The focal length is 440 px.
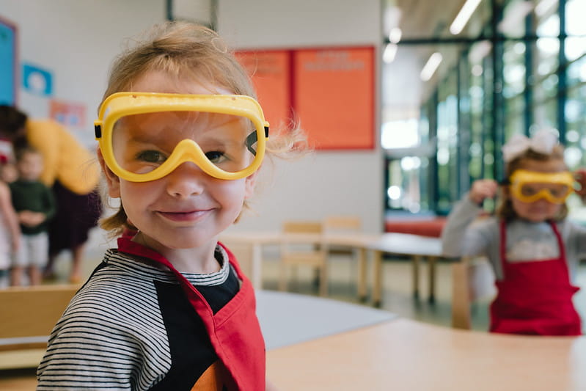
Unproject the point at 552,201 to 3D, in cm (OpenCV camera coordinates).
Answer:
(104, 2, 176)

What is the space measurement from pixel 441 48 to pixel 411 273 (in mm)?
3738

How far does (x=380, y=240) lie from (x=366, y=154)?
2.45m

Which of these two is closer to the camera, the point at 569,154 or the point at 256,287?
the point at 256,287

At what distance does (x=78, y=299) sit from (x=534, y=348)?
3.80 ft

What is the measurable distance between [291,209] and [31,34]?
13.7 feet

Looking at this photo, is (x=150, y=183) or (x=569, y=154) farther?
(x=569, y=154)

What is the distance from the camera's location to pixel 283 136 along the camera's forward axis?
3.36 ft

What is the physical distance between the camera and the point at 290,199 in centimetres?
685

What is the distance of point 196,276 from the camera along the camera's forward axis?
753 mm

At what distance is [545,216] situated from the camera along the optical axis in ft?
6.14

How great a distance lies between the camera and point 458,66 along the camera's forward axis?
7891 mm

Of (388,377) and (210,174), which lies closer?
(210,174)

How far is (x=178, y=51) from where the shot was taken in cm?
74

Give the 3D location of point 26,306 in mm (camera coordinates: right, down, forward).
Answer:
(-647, 269, 1067)

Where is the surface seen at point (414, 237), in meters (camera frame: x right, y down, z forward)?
(1.33, 0.46, 4.79)

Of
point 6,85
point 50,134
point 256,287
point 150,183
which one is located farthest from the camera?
point 6,85

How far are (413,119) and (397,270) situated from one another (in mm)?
3906

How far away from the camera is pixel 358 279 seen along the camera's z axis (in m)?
5.69

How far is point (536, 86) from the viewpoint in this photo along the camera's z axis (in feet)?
20.6

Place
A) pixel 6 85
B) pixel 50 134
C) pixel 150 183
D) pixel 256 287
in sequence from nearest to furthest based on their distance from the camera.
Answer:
pixel 150 183, pixel 256 287, pixel 50 134, pixel 6 85

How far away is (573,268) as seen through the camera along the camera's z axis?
198cm

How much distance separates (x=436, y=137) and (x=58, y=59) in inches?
255
